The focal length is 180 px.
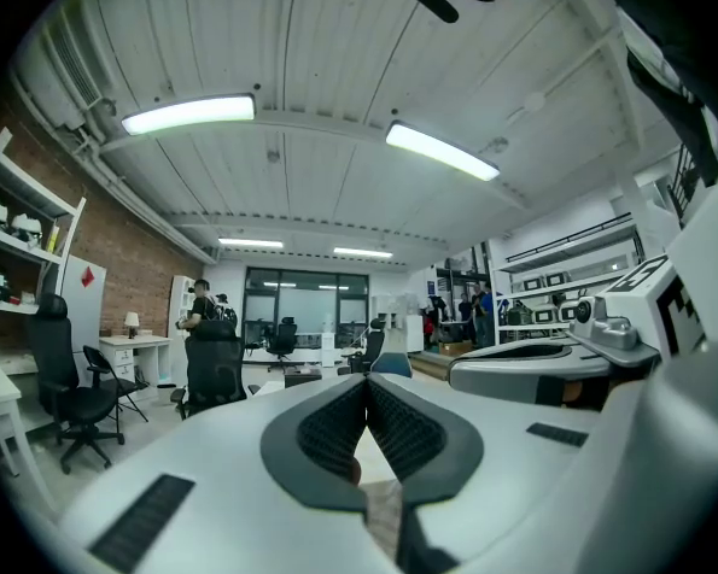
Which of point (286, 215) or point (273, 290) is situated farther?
point (273, 290)

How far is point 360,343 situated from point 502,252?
7.454 metres

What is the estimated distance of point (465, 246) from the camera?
12.801ft

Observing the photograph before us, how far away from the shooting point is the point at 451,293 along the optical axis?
588.7 centimetres

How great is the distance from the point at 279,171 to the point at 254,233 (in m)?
2.020

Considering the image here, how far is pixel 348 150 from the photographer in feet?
5.576

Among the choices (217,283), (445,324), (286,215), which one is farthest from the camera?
(445,324)

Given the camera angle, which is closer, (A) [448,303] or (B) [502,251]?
(A) [448,303]

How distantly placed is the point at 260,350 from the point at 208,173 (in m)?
4.114

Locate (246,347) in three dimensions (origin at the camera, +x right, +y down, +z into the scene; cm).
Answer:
(-294.1, 160.9, 427.2)

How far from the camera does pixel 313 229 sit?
3.147m

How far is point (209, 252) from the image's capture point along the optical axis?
403.2 cm

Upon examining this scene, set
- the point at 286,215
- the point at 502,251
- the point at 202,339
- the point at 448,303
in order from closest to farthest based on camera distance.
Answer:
the point at 202,339
the point at 286,215
the point at 448,303
the point at 502,251

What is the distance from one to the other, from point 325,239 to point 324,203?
52.89 inches

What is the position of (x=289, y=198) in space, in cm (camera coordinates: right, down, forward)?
(-106.3, -133.3, 249.5)

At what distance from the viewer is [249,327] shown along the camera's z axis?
14.884 ft

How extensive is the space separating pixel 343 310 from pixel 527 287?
435.7 cm

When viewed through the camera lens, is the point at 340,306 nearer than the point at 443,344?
No

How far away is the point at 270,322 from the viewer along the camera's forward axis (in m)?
4.697

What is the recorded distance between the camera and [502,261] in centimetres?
684.3

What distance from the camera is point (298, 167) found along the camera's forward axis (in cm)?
191.3

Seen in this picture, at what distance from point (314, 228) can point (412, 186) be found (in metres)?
1.814

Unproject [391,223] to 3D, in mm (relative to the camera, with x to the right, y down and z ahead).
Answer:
(602, -1180, 3239)
